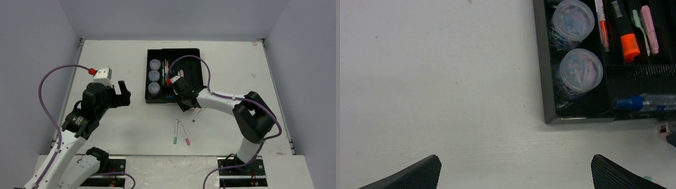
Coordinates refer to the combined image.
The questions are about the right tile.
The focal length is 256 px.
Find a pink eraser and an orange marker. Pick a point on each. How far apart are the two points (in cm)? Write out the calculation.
Pink eraser: at (650, 30), depth ≈ 41.7 cm
Orange marker: at (628, 41), depth ≈ 38.8 cm
Offset across the image ≈ 5.6 cm
Depth offset = 41.7 - 38.8 = 2.9 cm
Distance = sqrt(offset across the image^2 + depth offset^2) = sqrt(5.6^2 + 2.9^2) = 6.3 cm
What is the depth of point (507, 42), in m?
0.386
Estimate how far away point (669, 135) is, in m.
0.388
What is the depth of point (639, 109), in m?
0.382
